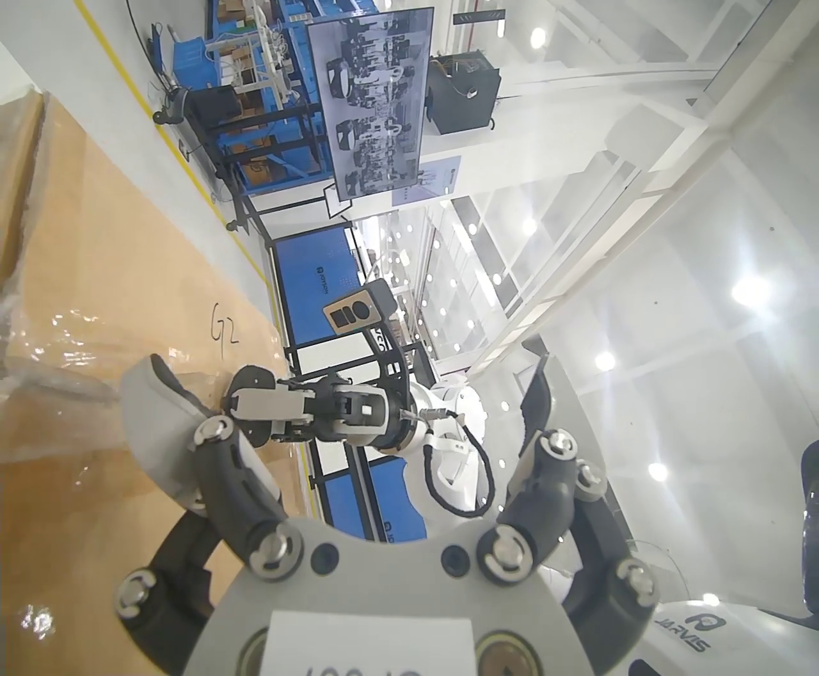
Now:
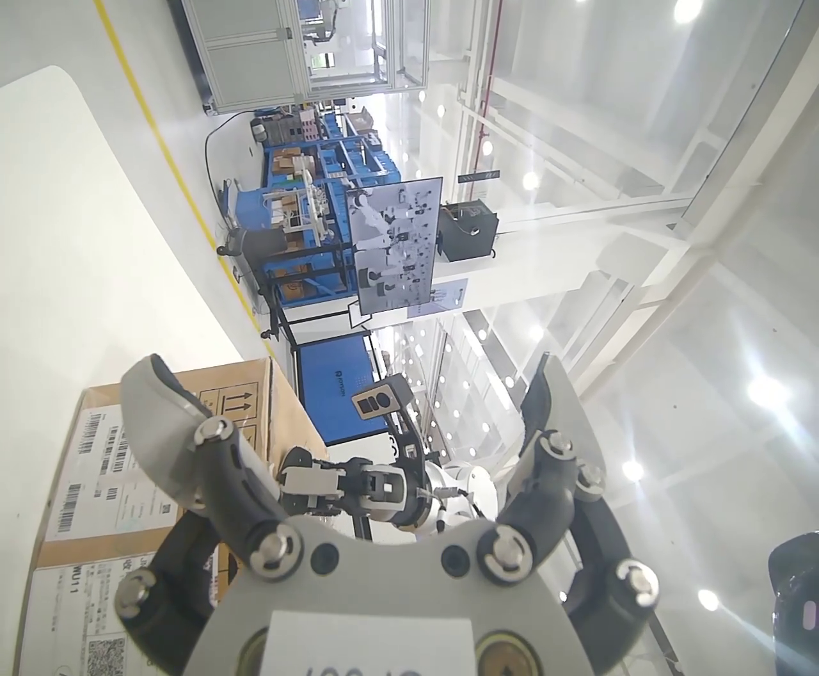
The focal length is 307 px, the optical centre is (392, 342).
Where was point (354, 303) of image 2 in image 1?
[331, 187]
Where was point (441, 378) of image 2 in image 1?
[429, 276]
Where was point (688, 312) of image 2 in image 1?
[689, 204]
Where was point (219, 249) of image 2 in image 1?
[155, 116]
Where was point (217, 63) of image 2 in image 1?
out of view
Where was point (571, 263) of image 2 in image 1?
[577, 140]
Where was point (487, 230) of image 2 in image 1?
[486, 92]
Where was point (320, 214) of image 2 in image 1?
[278, 64]
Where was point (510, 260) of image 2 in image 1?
[511, 133]
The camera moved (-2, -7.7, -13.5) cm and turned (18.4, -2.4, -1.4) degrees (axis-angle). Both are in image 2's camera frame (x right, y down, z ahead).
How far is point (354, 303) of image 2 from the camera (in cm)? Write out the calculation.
Match in image 1: (331, 187)
Lens distortion: small
Corrected for the turn = (331, 187) rotated by (-18.4, 2.4, 1.4) degrees = (352, 296)
Disparity in y = 296 - 303 = -7 px, too small to triangulate
Depth: about 356.3 cm
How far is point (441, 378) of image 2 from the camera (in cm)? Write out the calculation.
Match in image 1: (429, 276)
Lens distortion: small
Corrected for the turn = (429, 276) rotated by (-18.4, 2.4, 1.4) degrees = (442, 377)
Disparity in x = 442 - 441 = 1 px, too small to triangulate
Depth: about 866.4 cm
